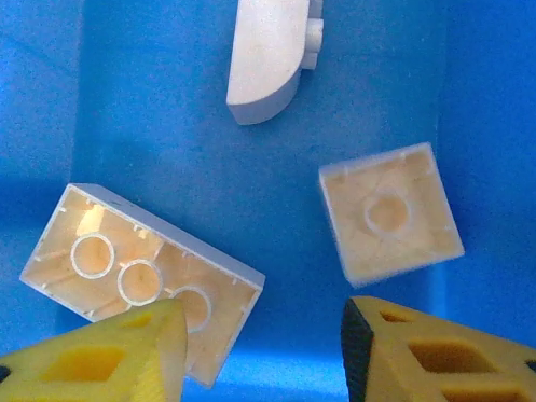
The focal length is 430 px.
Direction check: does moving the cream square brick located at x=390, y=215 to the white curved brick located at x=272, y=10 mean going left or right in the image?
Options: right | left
left
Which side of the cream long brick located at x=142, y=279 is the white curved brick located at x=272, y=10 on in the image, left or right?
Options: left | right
right
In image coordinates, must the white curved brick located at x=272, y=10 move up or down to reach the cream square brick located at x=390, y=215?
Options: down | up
down
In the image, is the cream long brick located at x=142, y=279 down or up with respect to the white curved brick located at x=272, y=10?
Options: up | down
down
